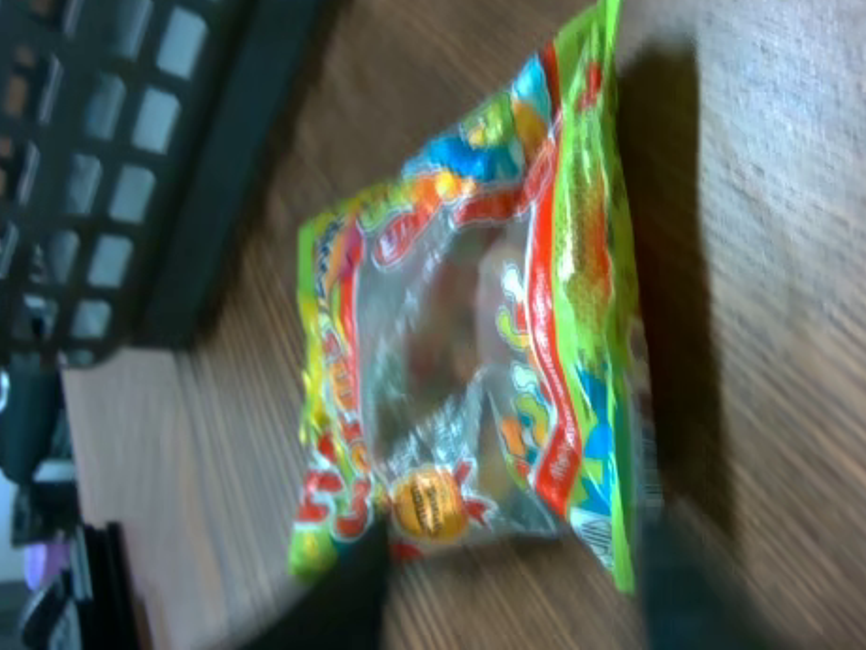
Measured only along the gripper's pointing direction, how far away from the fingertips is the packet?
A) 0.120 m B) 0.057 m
B) 0.057 m
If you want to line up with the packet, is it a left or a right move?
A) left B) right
A) left
